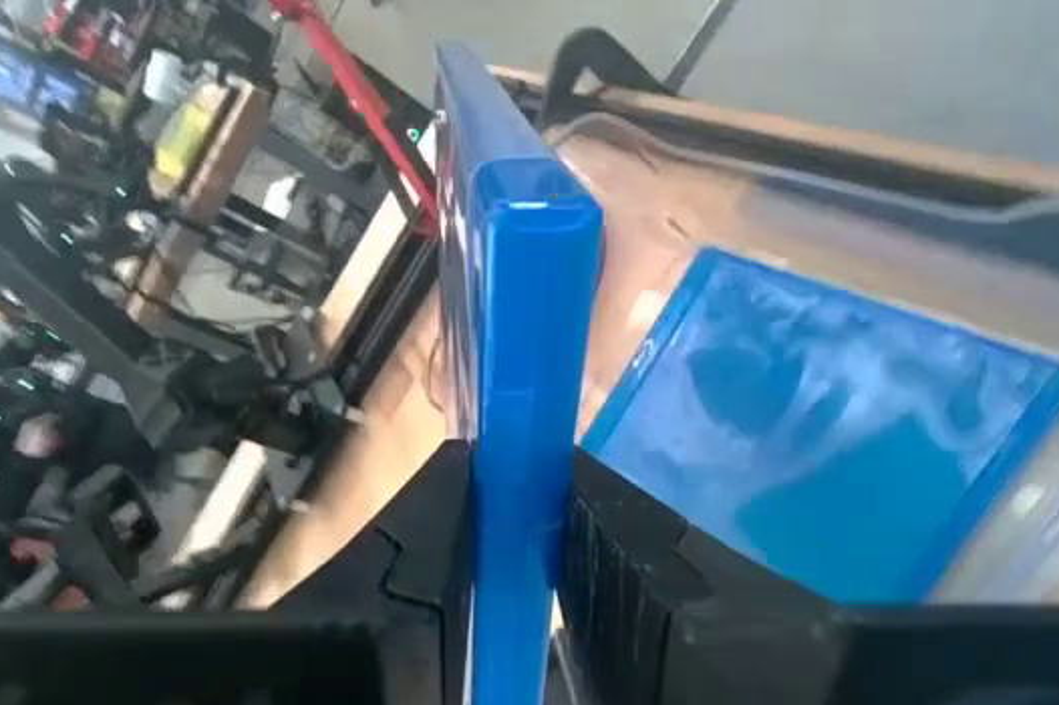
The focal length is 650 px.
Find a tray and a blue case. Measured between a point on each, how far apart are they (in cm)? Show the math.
Tray: pixel (816, 436), depth ≈ 28.1 cm
Blue case: pixel (510, 345), depth ≈ 7.8 cm
Offset across the image ≈ 15.3 cm
Depth offset = 28.1 - 7.8 = 20.3 cm
Straight-line distance = sqrt(offset across the image^2 + depth offset^2) = sqrt(15.3^2 + 20.3^2) = 25.4 cm
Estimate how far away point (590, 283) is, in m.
0.075
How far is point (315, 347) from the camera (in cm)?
70.8
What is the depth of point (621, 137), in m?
0.456
